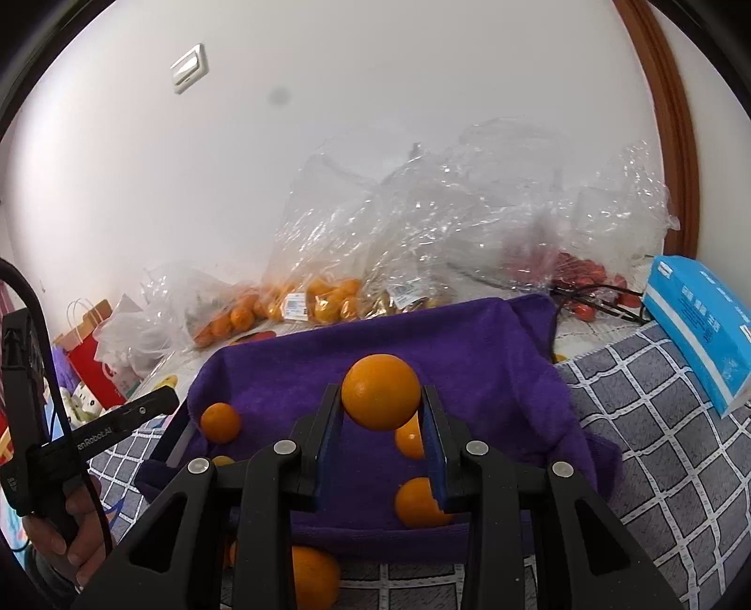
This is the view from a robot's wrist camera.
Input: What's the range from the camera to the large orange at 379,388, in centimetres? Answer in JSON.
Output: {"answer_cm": 10.1}
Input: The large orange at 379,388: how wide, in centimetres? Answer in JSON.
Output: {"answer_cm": 3.0}
